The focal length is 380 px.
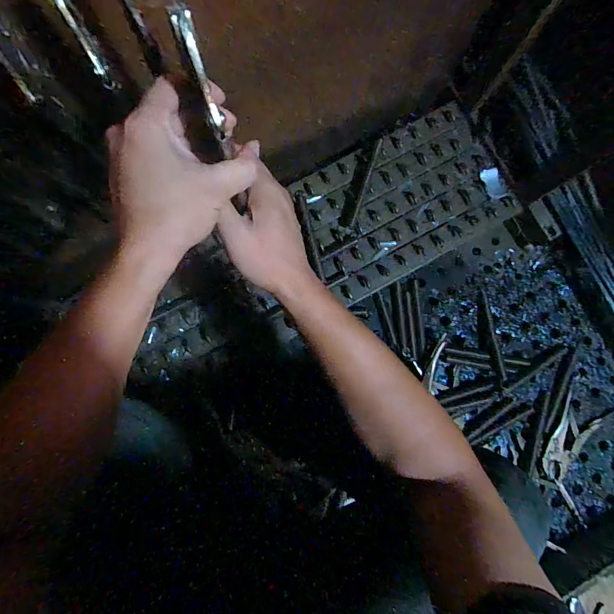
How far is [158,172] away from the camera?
264 mm

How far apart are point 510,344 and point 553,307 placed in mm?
136

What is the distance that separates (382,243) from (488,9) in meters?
0.461

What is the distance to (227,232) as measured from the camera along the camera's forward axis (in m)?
0.309

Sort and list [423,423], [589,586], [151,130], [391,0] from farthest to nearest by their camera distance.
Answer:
[589,586] > [391,0] > [423,423] > [151,130]

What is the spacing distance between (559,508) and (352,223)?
2.436 feet

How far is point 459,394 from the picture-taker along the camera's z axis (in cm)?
84.6

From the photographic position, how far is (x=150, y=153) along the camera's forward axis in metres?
0.259

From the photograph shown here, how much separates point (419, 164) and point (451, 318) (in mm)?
346

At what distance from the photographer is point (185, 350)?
0.770 m

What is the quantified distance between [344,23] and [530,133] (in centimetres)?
43.8

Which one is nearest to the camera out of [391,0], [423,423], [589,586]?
[423,423]

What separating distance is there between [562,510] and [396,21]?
1.053m

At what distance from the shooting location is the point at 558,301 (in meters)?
0.872

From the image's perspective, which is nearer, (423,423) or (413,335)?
(423,423)

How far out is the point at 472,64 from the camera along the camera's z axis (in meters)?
0.769

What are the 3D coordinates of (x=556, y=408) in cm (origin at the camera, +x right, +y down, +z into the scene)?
(55.1, 22.4, 84.0)

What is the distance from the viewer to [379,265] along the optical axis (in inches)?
31.54

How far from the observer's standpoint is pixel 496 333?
85.7cm

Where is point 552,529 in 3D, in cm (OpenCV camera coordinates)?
(50.6, 45.9, 78.6)

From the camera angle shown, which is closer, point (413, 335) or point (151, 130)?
point (151, 130)

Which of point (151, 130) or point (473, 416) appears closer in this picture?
point (151, 130)

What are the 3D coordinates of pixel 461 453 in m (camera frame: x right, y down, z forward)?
(0.145, 0.138, 0.359)
